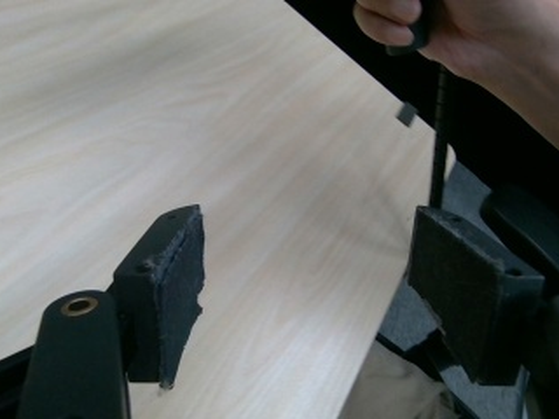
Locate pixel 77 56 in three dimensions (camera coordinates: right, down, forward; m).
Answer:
(-0.169, -0.128, 0.313)

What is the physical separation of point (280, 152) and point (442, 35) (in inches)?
6.71

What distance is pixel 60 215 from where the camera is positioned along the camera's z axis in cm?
24.5

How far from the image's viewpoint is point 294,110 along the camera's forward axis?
0.40m

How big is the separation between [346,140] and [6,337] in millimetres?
334

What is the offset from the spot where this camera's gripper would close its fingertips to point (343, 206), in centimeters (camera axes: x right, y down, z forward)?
(5.2, -1.0, 24.4)

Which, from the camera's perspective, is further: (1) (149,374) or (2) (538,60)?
(2) (538,60)

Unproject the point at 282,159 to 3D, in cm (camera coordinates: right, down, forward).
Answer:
(0.2, -4.6, 35.4)

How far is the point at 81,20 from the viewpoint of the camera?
33.5 centimetres

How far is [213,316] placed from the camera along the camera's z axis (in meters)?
0.26

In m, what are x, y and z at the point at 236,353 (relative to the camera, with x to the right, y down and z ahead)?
(-0.028, 0.095, 0.249)

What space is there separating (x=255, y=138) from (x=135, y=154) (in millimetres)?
112

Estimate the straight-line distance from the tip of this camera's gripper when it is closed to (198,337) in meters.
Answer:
0.16

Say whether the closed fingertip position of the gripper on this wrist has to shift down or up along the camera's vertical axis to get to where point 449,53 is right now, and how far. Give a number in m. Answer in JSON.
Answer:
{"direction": "up", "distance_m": 0.102}

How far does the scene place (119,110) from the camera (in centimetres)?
30.5

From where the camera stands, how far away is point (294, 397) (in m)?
0.25

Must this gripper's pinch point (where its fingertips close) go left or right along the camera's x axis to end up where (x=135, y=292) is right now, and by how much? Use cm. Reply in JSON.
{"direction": "left", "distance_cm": 3.4}

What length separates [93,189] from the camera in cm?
26.3

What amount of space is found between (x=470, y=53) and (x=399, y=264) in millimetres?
190

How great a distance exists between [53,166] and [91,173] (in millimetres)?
25

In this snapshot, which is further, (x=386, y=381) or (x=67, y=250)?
(x=386, y=381)

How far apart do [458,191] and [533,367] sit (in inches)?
64.66

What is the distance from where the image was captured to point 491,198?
41.1 cm

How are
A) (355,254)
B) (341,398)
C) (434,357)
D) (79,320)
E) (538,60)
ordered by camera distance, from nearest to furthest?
(79,320) → (538,60) → (341,398) → (355,254) → (434,357)

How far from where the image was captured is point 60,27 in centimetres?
32.1

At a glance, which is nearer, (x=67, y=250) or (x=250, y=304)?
(x=67, y=250)

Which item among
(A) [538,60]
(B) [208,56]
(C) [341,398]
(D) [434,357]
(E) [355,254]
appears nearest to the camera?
(A) [538,60]
